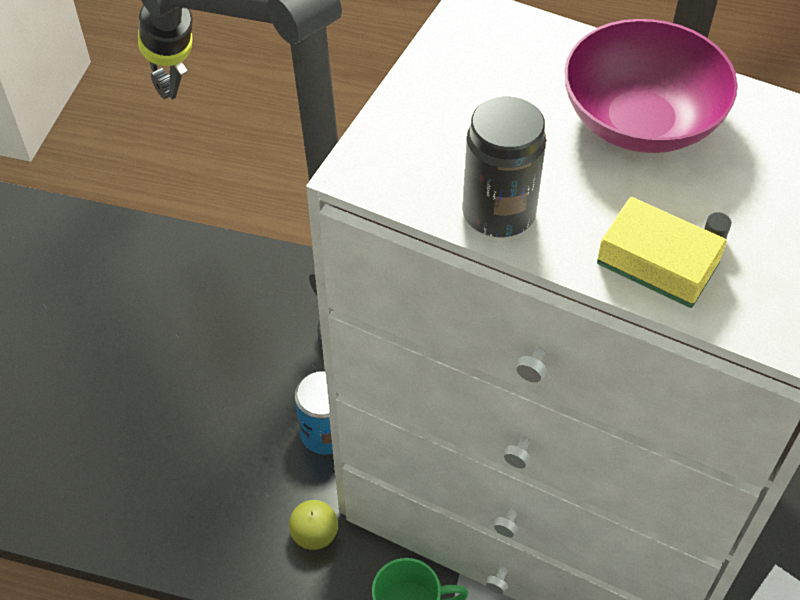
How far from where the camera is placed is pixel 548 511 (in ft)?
4.307

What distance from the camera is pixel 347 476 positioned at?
4.905 ft

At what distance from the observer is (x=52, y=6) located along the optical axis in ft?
9.591

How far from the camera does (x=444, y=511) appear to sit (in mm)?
1449

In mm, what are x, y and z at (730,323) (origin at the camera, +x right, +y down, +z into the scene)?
(275, 20, 994)

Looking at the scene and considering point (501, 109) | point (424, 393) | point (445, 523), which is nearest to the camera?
point (501, 109)

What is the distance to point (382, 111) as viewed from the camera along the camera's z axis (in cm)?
113.9

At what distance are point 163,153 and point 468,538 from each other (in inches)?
71.08

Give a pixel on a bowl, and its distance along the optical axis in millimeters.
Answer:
[649, 84], 1152 millimeters

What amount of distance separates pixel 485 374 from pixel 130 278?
2.811 ft

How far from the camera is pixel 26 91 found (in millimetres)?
2886

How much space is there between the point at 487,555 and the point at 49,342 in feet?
2.464

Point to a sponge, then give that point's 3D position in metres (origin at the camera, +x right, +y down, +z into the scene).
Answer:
(661, 252), at (0.218, -0.040, 0.996)

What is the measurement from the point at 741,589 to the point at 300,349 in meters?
0.704

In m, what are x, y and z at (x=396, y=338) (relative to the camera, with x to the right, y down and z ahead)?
(-0.004, 0.039, 1.202)

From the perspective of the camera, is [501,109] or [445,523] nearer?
[501,109]

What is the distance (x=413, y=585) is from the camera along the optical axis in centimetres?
156.0

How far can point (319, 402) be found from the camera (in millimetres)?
1600

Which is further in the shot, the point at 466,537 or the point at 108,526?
the point at 108,526
